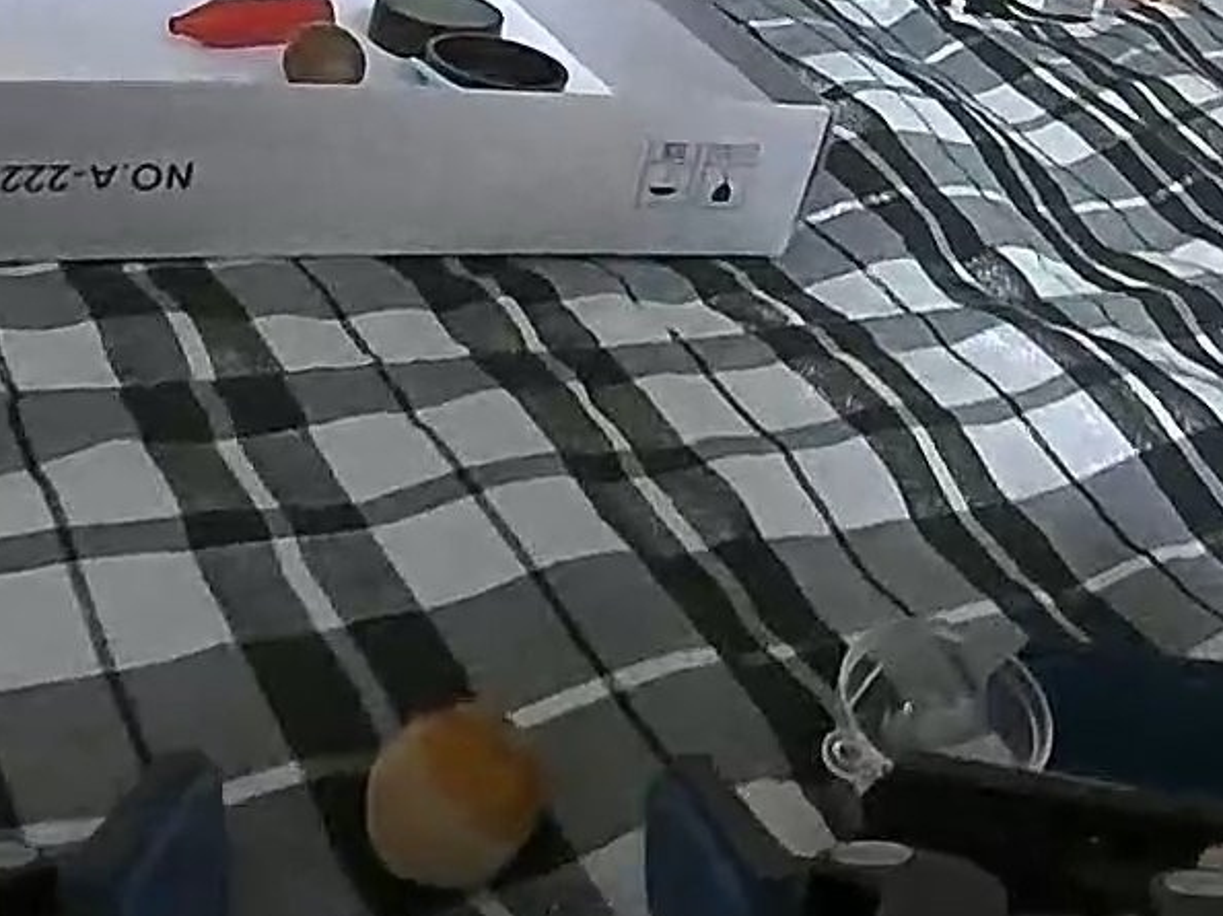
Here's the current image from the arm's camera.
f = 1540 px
Ignore everything else; how wide is the brown walnut-like ball at (447, 799)? Use a full sentence. The width across the brown walnut-like ball at (447, 799) works out to 21 millimeters.
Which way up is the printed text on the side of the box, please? Upside down
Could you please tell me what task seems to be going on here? The gripper seems to be reaching for an orange-tan ball.
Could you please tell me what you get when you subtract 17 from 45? Subtracting 17 from 45 gives 28.
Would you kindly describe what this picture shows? A gripper with blue fingers is over a checked black, grey and white cloth, with a round orange-tan object, a clear round container and a white printed box in view.
